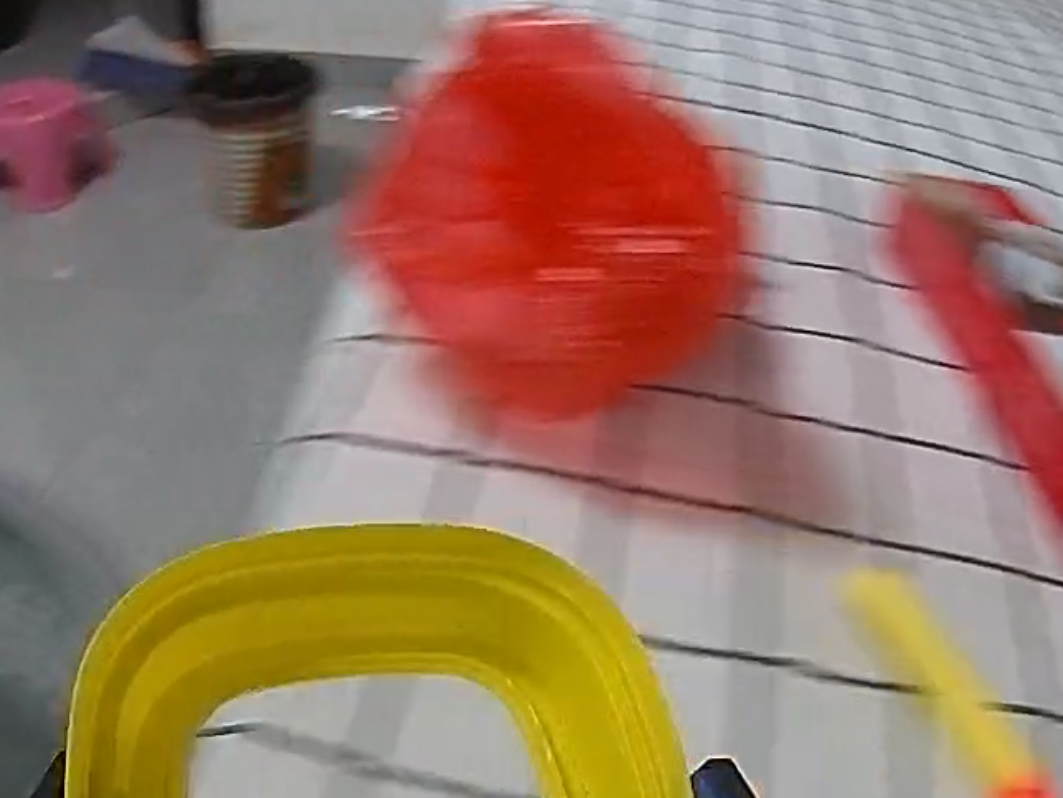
Pushed sideways the short way to the frame's border, which border does the yellow foam dart hit, right or left?

right

Which side edge of the frame is the yellow foam dart closest to: right or left?

right

